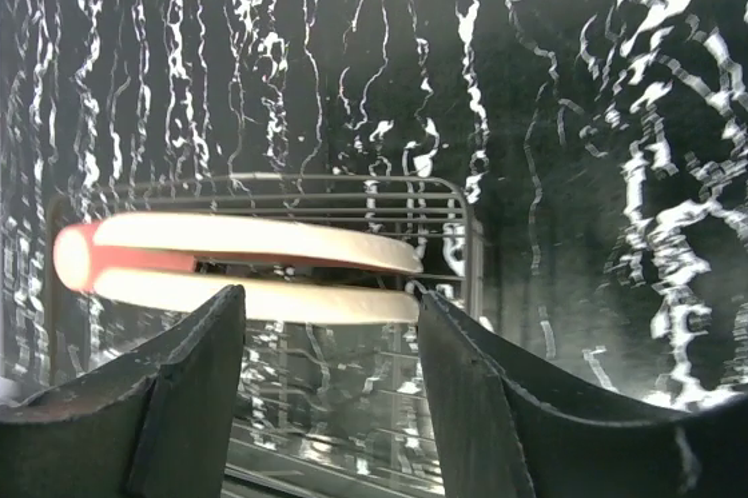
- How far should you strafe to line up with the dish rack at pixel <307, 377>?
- left: 2.0cm
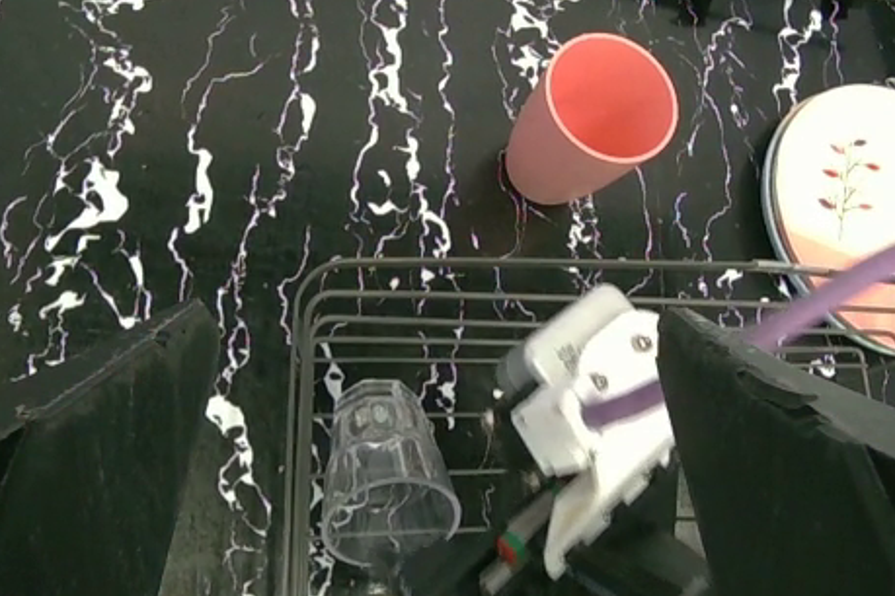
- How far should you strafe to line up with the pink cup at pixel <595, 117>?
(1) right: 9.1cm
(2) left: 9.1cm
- 1
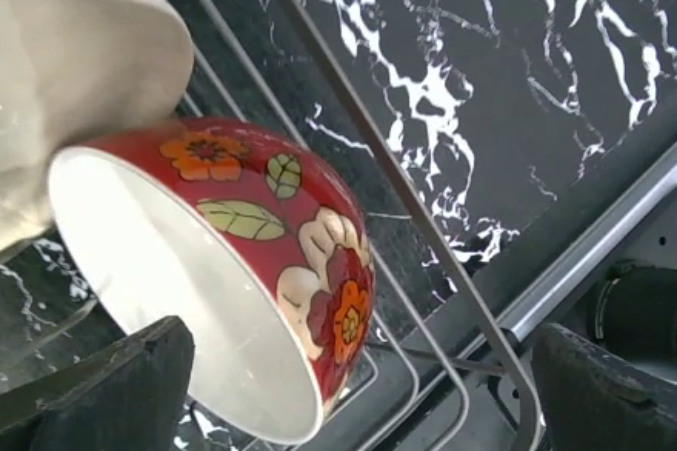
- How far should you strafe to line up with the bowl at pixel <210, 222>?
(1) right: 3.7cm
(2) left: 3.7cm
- 2
